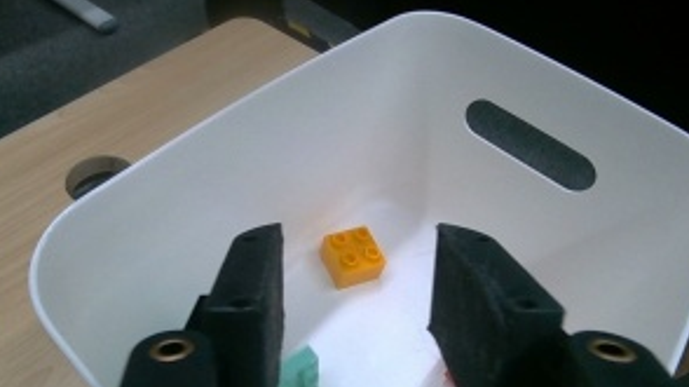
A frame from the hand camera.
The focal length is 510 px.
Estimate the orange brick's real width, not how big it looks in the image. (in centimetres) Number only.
3.8
